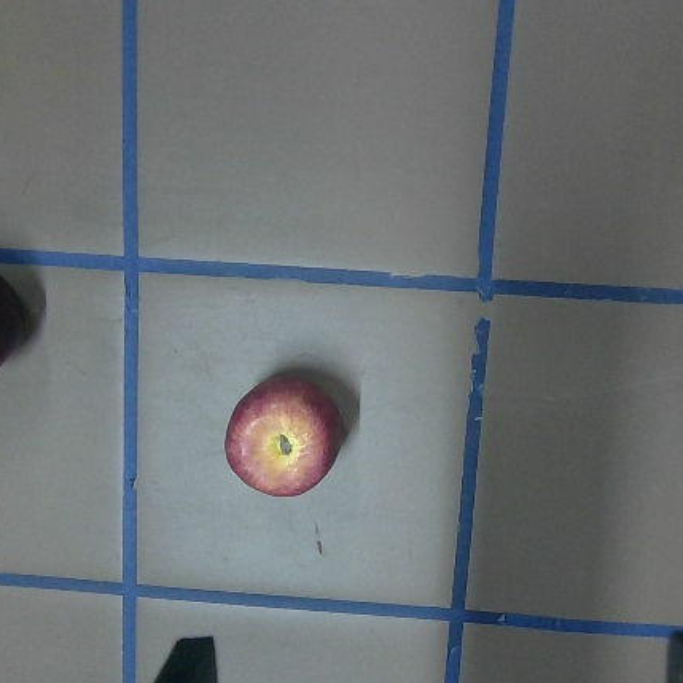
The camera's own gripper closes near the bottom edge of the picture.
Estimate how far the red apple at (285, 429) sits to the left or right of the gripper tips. 0.073 m to the left, approximately.
